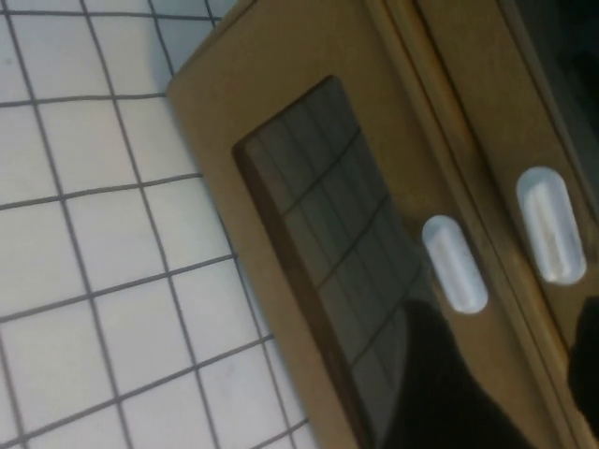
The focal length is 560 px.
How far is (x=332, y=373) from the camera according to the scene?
0.29 metres

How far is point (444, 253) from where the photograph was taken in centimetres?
21.8

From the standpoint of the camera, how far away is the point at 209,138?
311mm

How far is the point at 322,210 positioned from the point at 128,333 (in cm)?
11.2

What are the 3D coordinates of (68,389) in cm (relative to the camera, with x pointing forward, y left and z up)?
(25.4, 9.9, -7.1)

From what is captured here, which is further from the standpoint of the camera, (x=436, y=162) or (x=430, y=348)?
(x=436, y=162)

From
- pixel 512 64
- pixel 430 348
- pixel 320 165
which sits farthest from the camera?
pixel 320 165

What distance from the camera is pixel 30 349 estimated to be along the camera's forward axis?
0.820 feet

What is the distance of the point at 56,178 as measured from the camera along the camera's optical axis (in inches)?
11.11

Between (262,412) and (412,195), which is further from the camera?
(262,412)

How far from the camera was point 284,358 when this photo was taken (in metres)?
0.32

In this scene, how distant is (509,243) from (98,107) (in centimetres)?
22.2

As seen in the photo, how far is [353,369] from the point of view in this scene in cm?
28.9

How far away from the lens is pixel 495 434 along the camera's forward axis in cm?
6.7

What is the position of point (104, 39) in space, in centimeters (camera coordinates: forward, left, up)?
(32.5, 10.7, 10.9)

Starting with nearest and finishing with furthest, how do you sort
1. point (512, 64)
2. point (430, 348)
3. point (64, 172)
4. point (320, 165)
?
point (430, 348) < point (512, 64) < point (320, 165) < point (64, 172)

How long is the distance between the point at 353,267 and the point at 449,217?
0.07 metres

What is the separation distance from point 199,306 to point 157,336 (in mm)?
29

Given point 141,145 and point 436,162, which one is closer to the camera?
point 436,162

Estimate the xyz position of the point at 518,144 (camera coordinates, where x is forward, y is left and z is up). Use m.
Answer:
(0.194, -0.077, 0.030)

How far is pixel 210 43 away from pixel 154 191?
0.275ft

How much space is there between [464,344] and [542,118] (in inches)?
3.69

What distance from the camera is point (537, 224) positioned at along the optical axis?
0.19 meters
